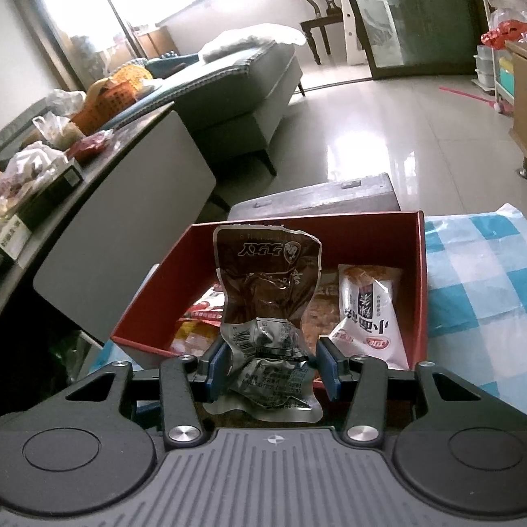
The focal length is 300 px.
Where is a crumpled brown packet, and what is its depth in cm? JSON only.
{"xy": [268, 276], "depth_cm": 14.4}
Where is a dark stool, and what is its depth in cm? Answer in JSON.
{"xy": [322, 20], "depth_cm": 173.4}
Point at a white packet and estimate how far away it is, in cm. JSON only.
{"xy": [365, 316], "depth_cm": 24.4}
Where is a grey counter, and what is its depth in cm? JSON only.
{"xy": [113, 202], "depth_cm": 53.2}
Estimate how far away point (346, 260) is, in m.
0.318
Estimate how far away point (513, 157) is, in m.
0.666
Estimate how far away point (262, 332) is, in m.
0.131
